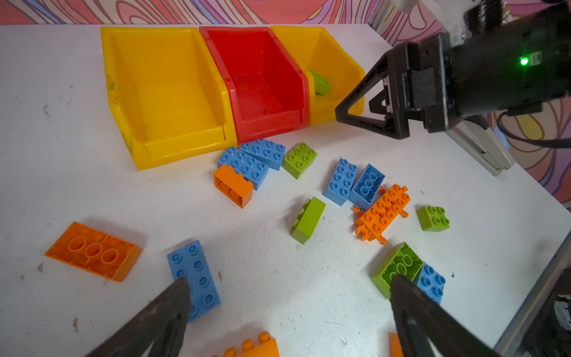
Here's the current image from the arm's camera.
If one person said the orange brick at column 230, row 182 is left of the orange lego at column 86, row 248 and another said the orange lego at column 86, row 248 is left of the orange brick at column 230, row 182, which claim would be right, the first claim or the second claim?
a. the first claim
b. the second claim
b. the second claim
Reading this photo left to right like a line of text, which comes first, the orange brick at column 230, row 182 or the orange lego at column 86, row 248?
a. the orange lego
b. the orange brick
a. the orange lego
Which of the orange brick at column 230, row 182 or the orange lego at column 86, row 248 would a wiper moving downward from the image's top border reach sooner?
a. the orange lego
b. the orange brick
b. the orange brick
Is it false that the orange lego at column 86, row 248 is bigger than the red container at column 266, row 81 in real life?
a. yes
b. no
a. yes
